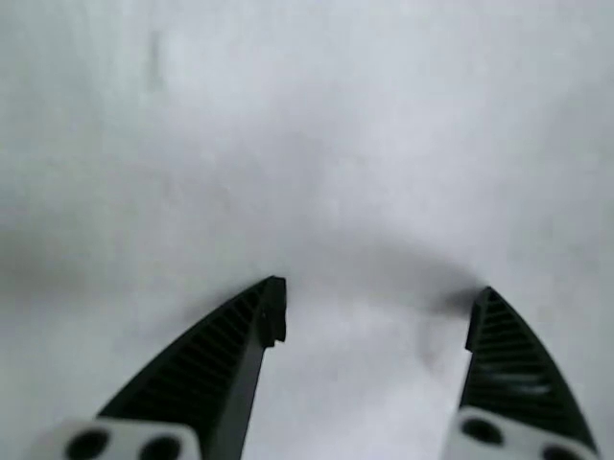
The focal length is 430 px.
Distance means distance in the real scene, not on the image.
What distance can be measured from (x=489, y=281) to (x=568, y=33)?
0.073 m

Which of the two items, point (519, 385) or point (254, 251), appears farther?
point (254, 251)

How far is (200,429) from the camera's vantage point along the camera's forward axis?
0.264ft

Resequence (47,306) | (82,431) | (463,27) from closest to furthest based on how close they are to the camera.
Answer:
(82,431) < (463,27) < (47,306)

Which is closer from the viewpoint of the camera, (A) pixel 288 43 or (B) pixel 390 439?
(A) pixel 288 43

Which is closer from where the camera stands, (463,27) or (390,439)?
(463,27)

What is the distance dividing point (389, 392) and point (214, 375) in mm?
79

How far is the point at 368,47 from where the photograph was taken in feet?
0.376

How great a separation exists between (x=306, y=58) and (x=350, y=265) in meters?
0.062

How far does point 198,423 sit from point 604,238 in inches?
4.97

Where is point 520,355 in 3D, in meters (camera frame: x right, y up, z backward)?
(0.047, -0.028, -0.097)

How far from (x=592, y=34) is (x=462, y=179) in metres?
0.049

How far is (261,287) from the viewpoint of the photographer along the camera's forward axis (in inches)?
4.85

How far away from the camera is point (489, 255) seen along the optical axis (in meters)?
0.134

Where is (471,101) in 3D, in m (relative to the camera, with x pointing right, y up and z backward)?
(0.045, 0.036, -0.120)

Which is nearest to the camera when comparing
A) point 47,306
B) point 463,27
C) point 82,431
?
point 82,431

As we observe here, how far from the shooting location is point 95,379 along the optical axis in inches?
5.83

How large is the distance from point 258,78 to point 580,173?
0.096 metres

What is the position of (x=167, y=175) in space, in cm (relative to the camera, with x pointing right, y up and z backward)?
(-4.0, 1.6, -12.5)

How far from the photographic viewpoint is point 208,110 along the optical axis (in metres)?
0.119

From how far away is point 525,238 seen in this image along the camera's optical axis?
0.434 ft

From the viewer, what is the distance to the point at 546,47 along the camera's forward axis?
4.55 inches

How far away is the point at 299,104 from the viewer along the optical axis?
4.69 inches
